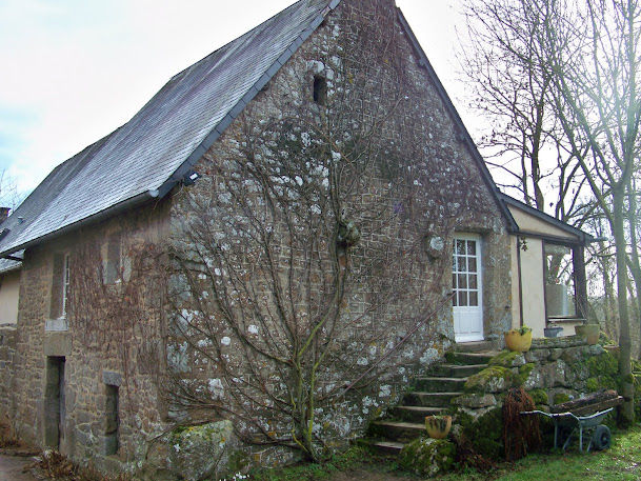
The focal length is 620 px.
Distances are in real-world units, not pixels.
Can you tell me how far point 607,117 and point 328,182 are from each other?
5.07m

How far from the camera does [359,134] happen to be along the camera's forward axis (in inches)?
372

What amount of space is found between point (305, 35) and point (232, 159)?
2308mm

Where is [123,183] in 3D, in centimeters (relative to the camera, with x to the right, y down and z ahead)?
(-282, -82, 891)

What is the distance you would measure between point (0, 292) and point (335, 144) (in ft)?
31.3

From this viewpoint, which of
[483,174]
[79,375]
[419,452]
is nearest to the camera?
[419,452]

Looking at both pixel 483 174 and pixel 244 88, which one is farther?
pixel 483 174

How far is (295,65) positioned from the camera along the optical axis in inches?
344

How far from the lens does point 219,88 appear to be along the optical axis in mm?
9636

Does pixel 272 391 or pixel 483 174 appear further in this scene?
pixel 483 174

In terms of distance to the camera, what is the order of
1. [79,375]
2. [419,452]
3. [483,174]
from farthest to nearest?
[483,174] > [79,375] > [419,452]

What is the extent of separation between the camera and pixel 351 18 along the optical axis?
963cm

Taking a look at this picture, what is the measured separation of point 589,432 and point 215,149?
654 centimetres

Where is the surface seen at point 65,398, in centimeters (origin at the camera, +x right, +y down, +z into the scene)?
(-411, 255, 1008)

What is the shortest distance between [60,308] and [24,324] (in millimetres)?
1590

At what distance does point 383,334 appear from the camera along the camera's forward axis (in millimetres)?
9306

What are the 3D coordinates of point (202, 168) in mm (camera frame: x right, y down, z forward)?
(-1457, -886, 7664)

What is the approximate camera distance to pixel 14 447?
11065mm

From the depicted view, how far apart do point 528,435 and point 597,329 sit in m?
3.12

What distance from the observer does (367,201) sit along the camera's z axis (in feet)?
30.9

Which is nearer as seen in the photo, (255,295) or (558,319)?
(255,295)

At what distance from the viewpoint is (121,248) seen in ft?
28.0

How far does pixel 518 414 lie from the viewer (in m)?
8.21
